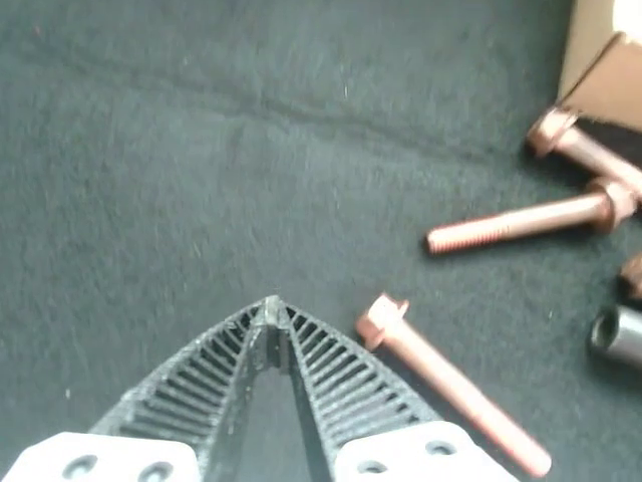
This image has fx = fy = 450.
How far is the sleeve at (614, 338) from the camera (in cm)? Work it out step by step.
Physical span: about 1.7 cm
Endpoints: (614, 306), (614, 359)
Apparent span = 359 - 306 = 53 px
Depth = focal length * physical span / apparent span = 450 * 1.7 / 53 = 14.4 cm
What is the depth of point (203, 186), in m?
0.17
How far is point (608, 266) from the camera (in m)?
0.16
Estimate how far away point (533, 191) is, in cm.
17.0
